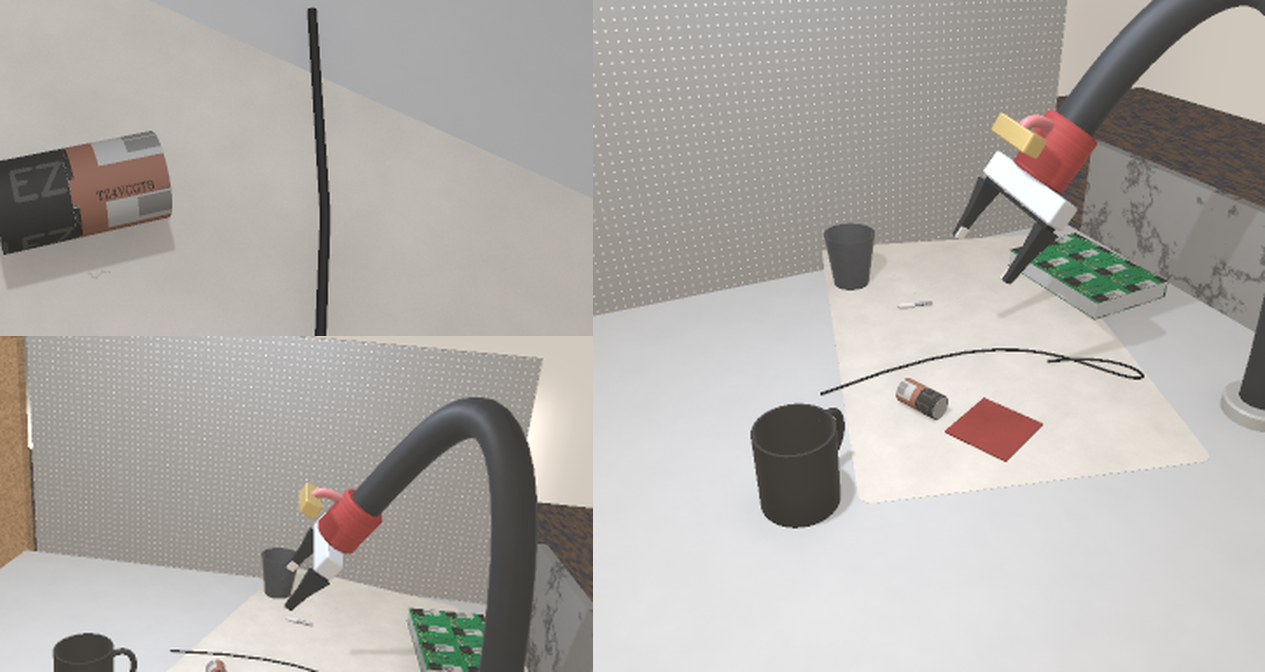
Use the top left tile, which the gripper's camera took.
Input: Does pixel (451, 10) sit beyond the 210 mm mark from the camera? (yes/no)
Output: Yes.
Input: the depth at the battery at (79, 190)? (in mm) Use a full sentence.
Output: Measured from the camera, the battery at (79, 190) is 304 mm away.
Input: Nearer to camera: pixel (441, 13), or pixel (180, 219)? Use a full sentence.
Output: Comparing pixel (441, 13) and pixel (180, 219), the smaller distance from the camera belongs to pixel (180, 219).
Input: How far away does pixel (264, 168) sit from the point where this was shot? (in mm) Use a full sentence.
Output: The camera sees pixel (264, 168) at a depth of 360 mm.
Input: Between pixel (451, 10) and the battery at (79, 190), what's the distance? (in mm) Use a full sentence.
Output: Going straight from pixel (451, 10) to the battery at (79, 190) covers 200 mm.
